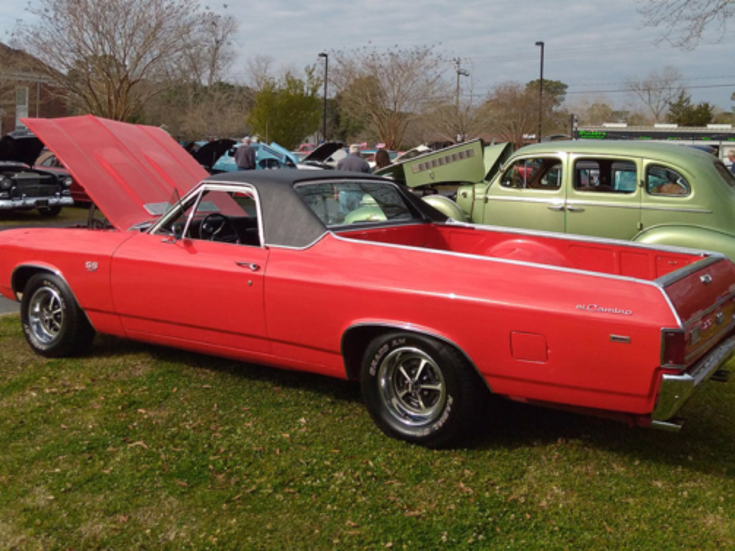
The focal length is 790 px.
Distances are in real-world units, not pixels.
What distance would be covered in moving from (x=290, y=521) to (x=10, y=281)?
3.70 m

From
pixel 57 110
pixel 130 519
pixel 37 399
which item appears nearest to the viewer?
pixel 130 519

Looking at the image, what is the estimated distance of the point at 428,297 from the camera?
429 cm

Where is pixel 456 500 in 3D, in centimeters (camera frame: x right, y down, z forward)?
(44, 110, 388)

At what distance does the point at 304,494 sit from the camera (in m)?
3.93

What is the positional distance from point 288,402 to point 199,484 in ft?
4.14

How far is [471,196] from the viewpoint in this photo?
9624 millimetres

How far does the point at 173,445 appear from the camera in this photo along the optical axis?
4474 millimetres

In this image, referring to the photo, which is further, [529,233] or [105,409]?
[529,233]

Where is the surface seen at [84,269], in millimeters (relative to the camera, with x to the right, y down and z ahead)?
(-2067, -43, 5694)

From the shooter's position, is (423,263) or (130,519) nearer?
(130,519)

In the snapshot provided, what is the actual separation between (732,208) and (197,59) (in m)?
27.5

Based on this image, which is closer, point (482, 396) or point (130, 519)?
point (130, 519)

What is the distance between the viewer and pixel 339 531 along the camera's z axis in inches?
141

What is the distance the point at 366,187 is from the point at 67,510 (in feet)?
10.1

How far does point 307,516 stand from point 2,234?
407 cm

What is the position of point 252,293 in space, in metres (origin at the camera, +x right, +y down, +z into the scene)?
(-0.72, 0.11, 4.92)

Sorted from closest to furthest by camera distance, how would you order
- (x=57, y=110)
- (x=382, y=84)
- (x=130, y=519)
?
(x=130, y=519) → (x=382, y=84) → (x=57, y=110)

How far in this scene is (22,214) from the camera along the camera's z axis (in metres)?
17.8

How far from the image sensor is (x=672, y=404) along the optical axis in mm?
3801

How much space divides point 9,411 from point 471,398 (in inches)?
115

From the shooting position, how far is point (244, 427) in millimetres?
4752

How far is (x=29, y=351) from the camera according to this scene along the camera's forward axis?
20.5 ft
